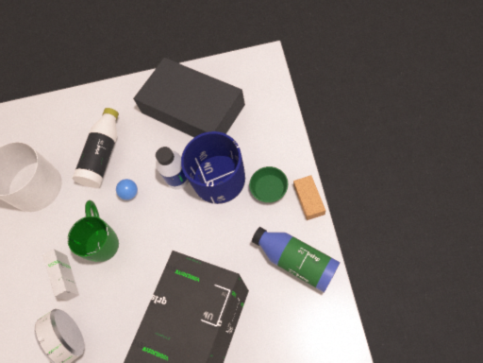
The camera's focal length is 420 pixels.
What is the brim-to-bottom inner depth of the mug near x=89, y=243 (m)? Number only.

0.06

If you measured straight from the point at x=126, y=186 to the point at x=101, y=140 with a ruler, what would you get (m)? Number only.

0.11

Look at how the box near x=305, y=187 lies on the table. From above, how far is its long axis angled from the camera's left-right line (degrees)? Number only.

74

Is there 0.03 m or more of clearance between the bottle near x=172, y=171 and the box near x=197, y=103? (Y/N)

Y

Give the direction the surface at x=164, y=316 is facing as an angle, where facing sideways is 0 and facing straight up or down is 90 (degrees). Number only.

90

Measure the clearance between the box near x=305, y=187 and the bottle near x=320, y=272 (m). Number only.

0.04

